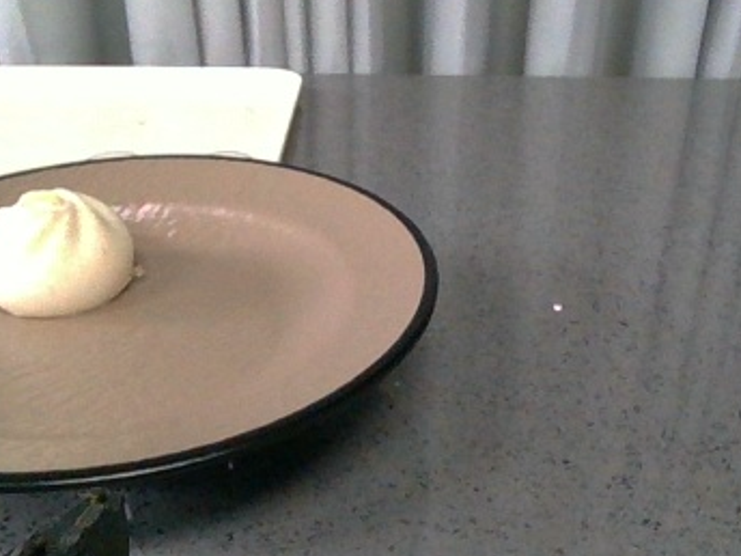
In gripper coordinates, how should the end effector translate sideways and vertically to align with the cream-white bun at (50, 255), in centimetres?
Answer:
12.9 centimetres to the left; 6.1 centimetres down
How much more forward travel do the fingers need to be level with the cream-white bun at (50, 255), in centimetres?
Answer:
19.9 centimetres
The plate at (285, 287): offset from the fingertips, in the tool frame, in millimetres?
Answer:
49 millimetres to the left; 85 millimetres down; 220 millimetres forward
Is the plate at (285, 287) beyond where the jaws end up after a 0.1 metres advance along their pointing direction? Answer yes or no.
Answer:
yes
